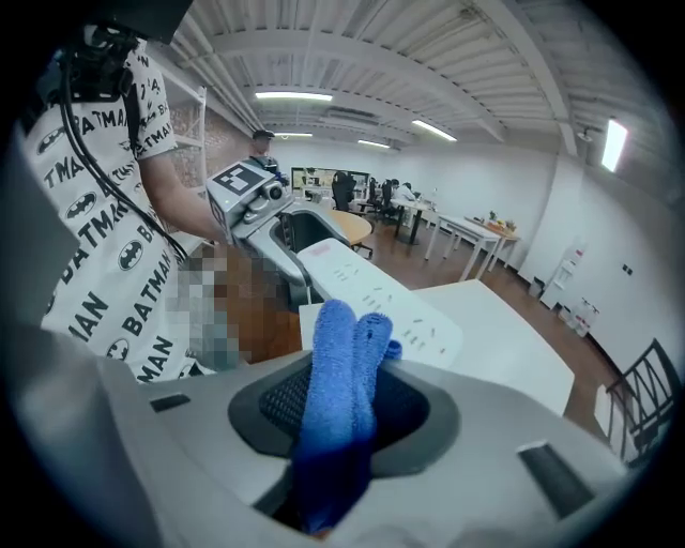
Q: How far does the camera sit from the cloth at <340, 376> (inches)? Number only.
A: 2.4
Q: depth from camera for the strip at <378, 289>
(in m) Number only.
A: 0.119
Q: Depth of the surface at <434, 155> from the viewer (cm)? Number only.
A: 384.0
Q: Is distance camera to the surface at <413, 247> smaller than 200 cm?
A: no
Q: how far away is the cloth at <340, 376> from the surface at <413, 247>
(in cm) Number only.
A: 327.2
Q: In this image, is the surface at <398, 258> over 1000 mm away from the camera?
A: yes
